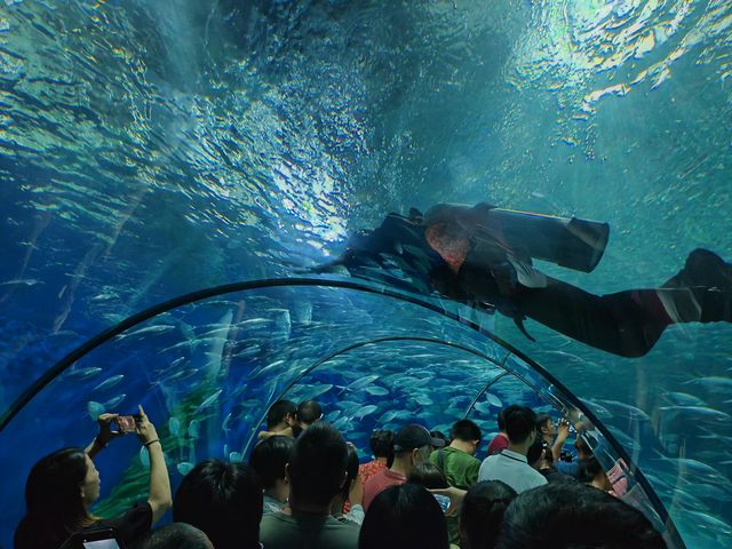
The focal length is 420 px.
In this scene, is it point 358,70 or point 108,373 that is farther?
point 108,373

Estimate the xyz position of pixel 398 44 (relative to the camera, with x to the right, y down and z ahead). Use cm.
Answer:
(25, -179, 323)

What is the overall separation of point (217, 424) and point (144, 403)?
6.05 feet

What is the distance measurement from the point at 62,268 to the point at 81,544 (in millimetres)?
5210

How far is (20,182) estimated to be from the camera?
204 inches

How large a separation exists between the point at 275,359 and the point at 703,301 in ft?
27.5

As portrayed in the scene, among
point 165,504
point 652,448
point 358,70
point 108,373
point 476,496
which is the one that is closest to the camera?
point 476,496

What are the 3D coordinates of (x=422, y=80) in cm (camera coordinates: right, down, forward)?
(47, -162, 349)

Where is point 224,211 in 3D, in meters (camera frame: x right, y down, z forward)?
(-1.88, -0.84, 5.54)

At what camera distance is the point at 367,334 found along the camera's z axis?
969 centimetres

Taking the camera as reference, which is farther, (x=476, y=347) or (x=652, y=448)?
(x=476, y=347)

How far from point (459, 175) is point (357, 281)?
2835mm

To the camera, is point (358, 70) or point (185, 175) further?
point (185, 175)

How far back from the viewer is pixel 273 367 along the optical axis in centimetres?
1013

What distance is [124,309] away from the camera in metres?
6.99

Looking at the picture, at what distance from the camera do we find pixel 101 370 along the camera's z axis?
24.2 feet

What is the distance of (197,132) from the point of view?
14.1 ft

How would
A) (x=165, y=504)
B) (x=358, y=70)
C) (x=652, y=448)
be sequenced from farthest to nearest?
1. (x=652, y=448)
2. (x=358, y=70)
3. (x=165, y=504)

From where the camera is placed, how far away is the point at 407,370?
13.1 m

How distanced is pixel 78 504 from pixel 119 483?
6423 millimetres

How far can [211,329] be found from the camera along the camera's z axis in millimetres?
8344

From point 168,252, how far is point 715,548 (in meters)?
7.30

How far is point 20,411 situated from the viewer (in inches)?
236
